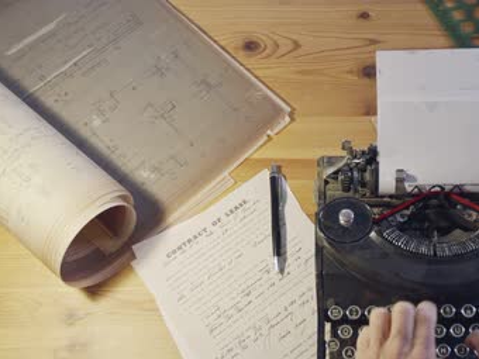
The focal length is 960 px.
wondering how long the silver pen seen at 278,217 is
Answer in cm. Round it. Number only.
13
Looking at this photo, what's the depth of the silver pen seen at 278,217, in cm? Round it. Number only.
115
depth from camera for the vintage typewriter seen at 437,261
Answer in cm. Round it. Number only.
102
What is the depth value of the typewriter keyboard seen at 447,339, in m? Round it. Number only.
1.04
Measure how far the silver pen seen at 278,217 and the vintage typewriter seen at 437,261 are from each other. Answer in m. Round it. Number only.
0.23
